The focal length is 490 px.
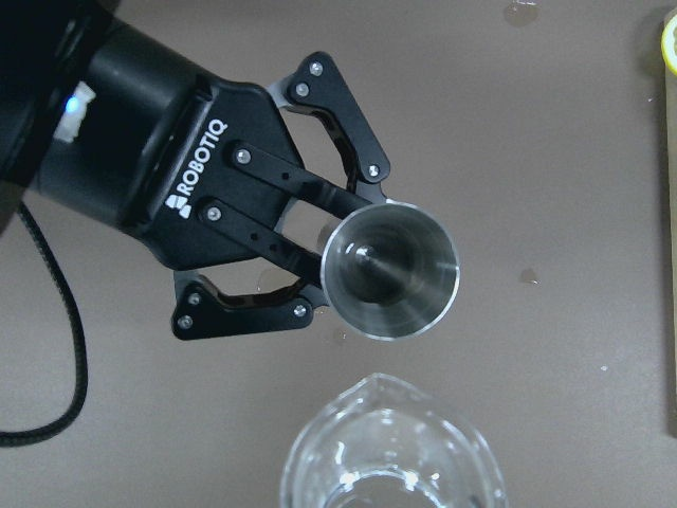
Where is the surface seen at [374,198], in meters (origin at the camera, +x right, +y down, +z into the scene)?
(0.015, -0.024, 0.213)

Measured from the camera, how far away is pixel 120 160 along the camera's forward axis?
0.564 feet

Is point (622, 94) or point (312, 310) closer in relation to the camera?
point (312, 310)

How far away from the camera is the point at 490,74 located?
15.09 inches

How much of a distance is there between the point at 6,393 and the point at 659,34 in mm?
596

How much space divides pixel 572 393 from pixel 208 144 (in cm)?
33.7

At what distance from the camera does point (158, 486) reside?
39.6cm

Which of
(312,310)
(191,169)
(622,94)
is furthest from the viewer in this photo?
(622,94)

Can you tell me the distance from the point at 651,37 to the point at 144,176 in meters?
0.396

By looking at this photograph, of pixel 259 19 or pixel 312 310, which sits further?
pixel 259 19

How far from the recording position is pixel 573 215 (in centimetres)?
38.1

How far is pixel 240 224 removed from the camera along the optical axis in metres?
0.196

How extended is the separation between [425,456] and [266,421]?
129 mm

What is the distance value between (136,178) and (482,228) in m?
0.279

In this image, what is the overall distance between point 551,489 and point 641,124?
293 mm

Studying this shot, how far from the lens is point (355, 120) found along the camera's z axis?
204 mm

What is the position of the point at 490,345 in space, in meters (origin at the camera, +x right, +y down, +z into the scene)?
(0.118, 0.073, 0.384)

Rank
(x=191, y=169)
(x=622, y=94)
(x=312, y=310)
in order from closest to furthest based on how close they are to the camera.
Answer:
(x=191, y=169) < (x=312, y=310) < (x=622, y=94)

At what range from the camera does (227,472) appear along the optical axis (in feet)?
1.292

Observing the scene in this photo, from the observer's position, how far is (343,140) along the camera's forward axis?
20.9 cm

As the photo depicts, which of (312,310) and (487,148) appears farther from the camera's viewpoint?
(487,148)

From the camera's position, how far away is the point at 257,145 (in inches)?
7.74

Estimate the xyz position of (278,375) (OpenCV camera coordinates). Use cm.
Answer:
(-4.9, 9.8, 39.2)
